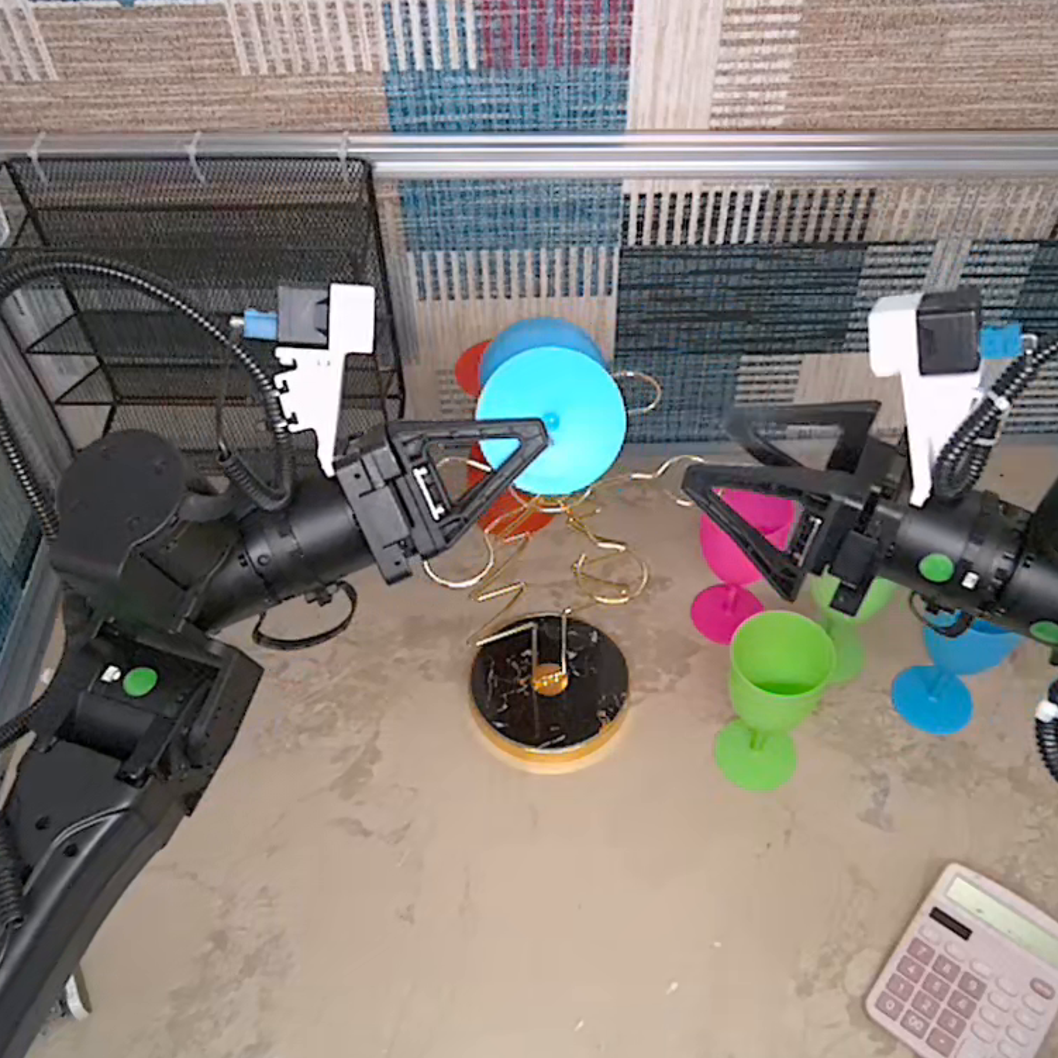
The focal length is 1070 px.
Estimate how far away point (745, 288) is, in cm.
111.2
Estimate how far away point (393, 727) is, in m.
1.01
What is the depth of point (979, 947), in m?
0.85
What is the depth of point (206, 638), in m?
0.49
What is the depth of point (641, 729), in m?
1.01
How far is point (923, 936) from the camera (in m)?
0.85
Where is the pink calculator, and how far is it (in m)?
(972, 950), 0.845 m
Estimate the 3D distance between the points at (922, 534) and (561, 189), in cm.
63.8
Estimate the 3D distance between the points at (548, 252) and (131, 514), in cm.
71.8
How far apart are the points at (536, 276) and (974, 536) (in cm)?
69.1
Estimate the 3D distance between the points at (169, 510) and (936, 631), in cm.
37.4
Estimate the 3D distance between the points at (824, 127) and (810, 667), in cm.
48.8
